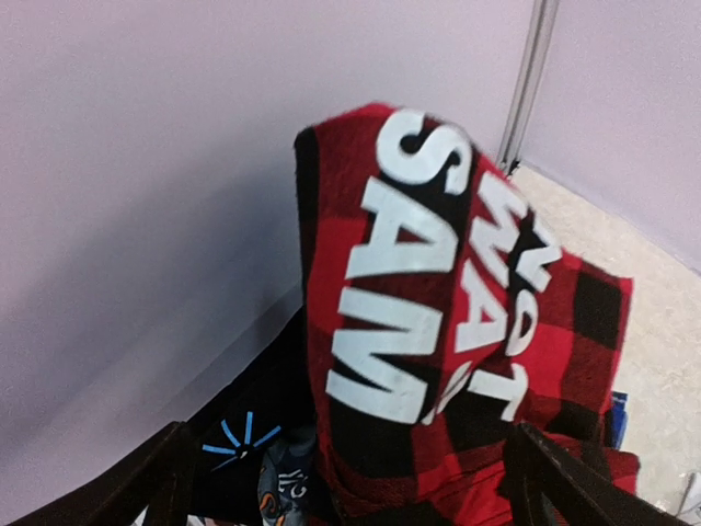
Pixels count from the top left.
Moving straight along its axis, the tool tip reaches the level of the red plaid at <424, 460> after 1.4 cm.
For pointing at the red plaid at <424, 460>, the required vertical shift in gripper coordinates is down.
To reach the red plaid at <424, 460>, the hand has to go right.
